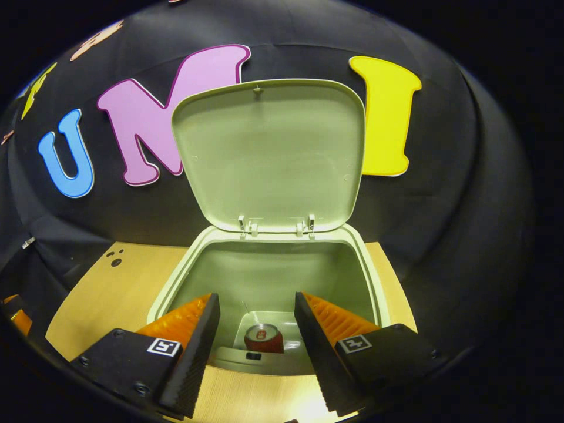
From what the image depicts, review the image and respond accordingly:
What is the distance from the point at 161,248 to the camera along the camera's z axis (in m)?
0.603

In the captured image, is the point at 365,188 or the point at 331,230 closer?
the point at 331,230

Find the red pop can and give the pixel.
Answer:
[263, 339]

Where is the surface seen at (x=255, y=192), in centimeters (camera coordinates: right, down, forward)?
(-3.0, -2.5, 21.9)

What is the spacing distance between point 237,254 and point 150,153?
302mm

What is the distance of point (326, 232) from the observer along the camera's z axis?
0.251 m

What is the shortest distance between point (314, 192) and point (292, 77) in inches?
9.09

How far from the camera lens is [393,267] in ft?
2.109

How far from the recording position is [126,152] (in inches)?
11.76

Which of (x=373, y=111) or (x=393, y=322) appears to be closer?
(x=373, y=111)

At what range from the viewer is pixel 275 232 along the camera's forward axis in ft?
0.851

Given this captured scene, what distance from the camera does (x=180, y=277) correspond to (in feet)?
0.551

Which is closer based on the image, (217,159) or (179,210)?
(217,159)

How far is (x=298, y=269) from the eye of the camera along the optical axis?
0.308 meters

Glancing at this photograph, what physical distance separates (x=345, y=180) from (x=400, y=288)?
0.449 meters

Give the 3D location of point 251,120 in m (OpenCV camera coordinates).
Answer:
(-0.026, -0.098, 0.159)

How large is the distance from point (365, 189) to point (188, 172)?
373 millimetres

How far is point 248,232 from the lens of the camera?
25.4cm
